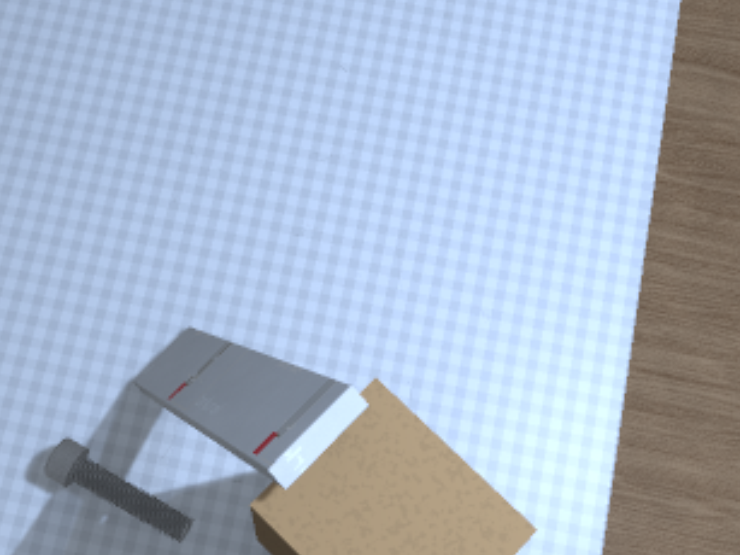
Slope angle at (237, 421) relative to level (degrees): 60
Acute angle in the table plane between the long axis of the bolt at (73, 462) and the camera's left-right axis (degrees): 28
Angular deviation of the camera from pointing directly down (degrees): 19
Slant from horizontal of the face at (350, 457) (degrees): 0
